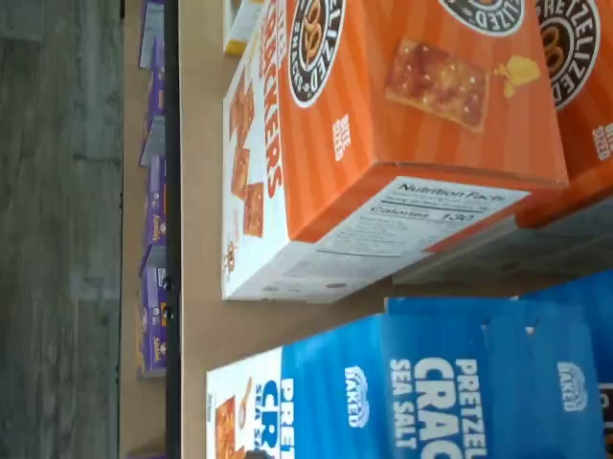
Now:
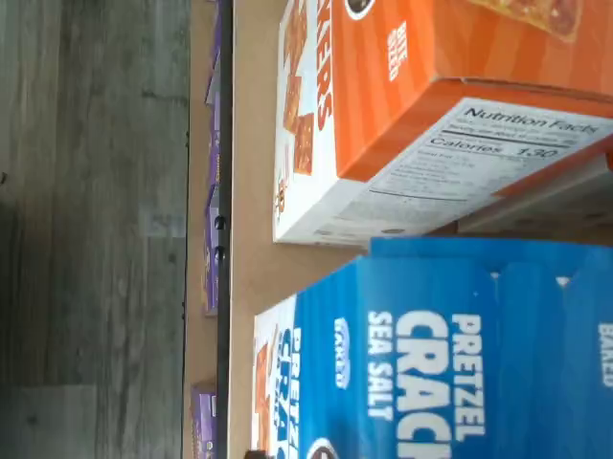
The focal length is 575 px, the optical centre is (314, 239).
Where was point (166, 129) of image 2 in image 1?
[98, 190]
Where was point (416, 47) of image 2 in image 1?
[357, 135]
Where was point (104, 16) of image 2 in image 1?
[35, 81]
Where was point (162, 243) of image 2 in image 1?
[94, 305]
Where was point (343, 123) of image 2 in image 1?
[293, 193]
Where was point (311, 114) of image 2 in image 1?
[261, 183]
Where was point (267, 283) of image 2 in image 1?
[218, 339]
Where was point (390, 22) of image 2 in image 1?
[334, 113]
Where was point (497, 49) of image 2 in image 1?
[422, 138]
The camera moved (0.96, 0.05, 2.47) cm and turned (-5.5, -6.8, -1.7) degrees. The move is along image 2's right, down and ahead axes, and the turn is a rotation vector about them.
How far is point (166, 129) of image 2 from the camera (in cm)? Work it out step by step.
Match in image 1: (98, 190)
Lens distortion: small
Without the rotation = (98, 190) rotated by (5.5, 6.8, 1.7) degrees = (173, 131)
Shift in x = 173 - 166 = 7 px, too small to triangulate
Estimated depth: about 107.7 cm
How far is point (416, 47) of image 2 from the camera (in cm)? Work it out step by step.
Match in image 1: (357, 135)
Lens distortion: small
Without the rotation = (357, 135) rotated by (5.5, 6.8, 1.7) degrees = (432, 77)
Shift in y = 77 - 47 = 30 px
Pixels from centre = 77 - 239 = -162 px
Depth = (focal length * move down - pixels from centre * move ahead) / shift = (575 * 0.05 - (-162) * 2.47) / 30 = (28.75 - (-400.14)) / 30 = 428.89 / 30 = 14.3 cm
